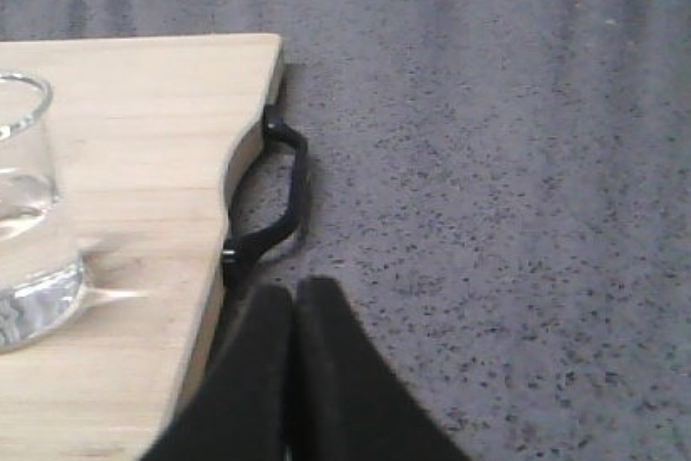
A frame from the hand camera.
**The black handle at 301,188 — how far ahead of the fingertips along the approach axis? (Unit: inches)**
approximately 6.8 inches

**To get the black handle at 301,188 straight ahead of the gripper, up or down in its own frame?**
down

